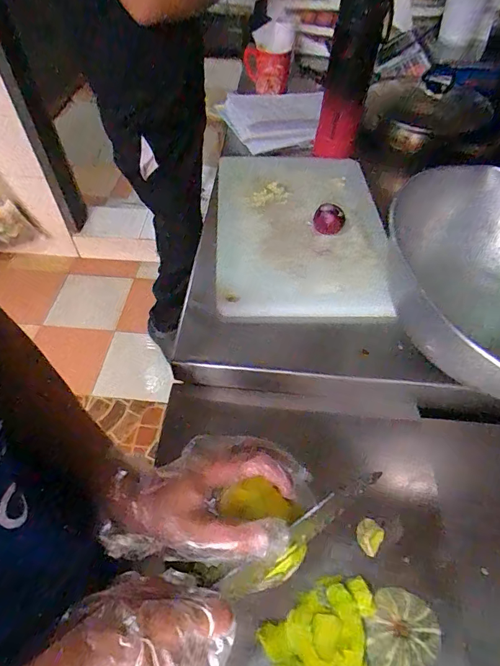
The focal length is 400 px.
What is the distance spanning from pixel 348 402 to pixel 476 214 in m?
0.31

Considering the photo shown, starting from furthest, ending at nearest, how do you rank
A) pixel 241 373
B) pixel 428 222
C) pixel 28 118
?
pixel 28 118
pixel 428 222
pixel 241 373

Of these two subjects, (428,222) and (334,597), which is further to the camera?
(428,222)

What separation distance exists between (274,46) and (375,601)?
1183 mm

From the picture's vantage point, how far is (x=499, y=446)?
1.536 ft

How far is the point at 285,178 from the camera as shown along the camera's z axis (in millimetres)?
690

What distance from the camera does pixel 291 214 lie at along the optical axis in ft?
2.02

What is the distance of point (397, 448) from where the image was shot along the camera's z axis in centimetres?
50.3

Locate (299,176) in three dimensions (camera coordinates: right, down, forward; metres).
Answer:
(0.087, -0.273, 0.690)

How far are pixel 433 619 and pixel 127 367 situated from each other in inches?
53.27

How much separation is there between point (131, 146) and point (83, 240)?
0.82m

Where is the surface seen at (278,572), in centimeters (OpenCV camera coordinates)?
(2.2, 18.5, 30.5)

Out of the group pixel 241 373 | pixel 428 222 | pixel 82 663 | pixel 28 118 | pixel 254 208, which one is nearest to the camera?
pixel 82 663

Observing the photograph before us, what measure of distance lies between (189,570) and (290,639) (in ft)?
0.38

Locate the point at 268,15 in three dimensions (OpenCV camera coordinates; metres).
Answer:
(0.048, -0.808, 1.006)

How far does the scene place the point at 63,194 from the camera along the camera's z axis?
60.69 inches

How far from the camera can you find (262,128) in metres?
0.78

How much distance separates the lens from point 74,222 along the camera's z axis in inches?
64.00

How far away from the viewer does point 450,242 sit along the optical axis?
0.56 m

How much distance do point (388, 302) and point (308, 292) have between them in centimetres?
10.1

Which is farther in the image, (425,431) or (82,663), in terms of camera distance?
(425,431)

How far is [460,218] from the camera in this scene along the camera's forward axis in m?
0.55

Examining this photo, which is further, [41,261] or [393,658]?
[41,261]
